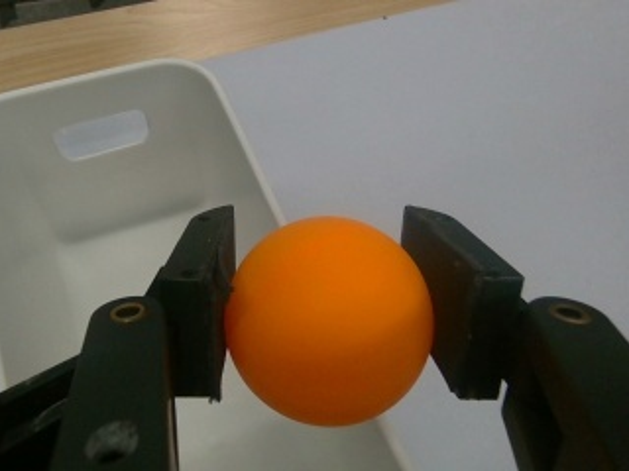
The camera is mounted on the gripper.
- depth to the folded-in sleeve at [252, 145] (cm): No folded-in sleeve visible
- the white bin at [16, 187] distance to camera (cm): 17.7
